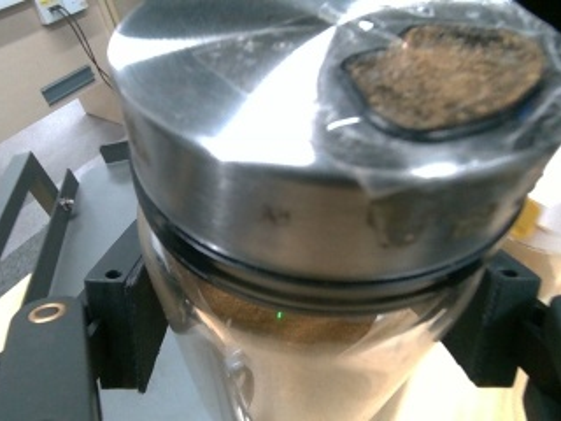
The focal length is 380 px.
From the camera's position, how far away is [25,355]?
52mm

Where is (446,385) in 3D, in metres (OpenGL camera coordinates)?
(0.118, -0.126, -0.281)

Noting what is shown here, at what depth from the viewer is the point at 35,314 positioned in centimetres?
6.1

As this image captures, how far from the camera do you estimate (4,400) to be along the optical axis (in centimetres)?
4.5

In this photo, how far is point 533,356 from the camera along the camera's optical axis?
70mm

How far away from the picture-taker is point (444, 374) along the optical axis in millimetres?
287

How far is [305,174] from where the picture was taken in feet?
0.132

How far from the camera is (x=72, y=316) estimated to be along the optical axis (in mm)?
60

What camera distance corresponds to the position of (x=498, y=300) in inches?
2.82

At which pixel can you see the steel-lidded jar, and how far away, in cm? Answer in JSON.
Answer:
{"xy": [328, 176], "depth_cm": 4.0}

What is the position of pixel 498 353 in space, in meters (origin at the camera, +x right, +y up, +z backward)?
(0.042, -0.027, -0.076)
